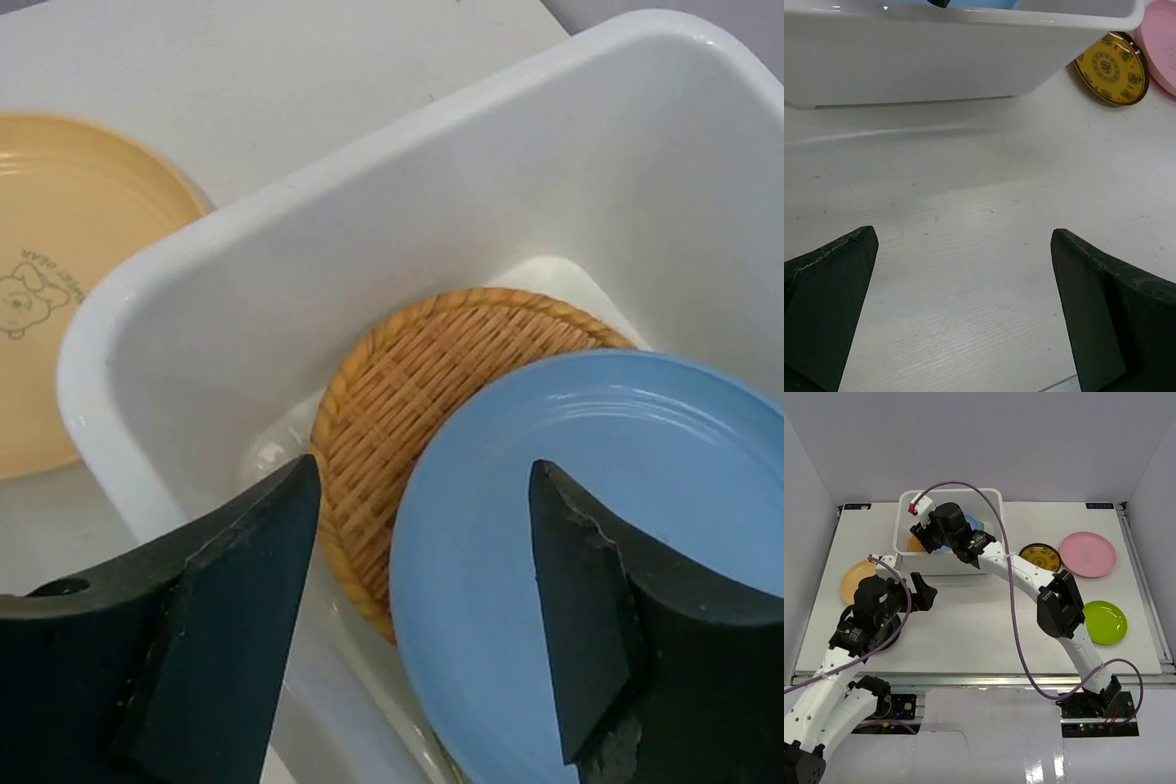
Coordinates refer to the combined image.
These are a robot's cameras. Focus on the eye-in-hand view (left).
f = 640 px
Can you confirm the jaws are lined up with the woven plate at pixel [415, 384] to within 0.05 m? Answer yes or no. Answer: No
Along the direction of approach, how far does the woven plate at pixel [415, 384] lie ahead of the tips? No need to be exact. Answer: 4 in
